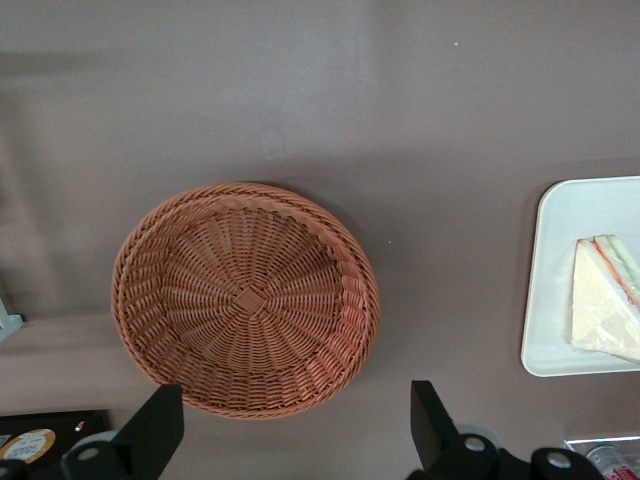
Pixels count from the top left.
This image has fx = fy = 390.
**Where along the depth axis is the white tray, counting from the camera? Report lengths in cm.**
Approx. 45.4 cm

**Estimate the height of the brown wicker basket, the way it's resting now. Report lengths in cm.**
Approx. 5.9 cm

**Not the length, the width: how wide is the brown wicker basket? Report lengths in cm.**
Approx. 29.4 cm

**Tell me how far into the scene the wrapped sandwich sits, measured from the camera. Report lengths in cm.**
Approx. 45.6 cm

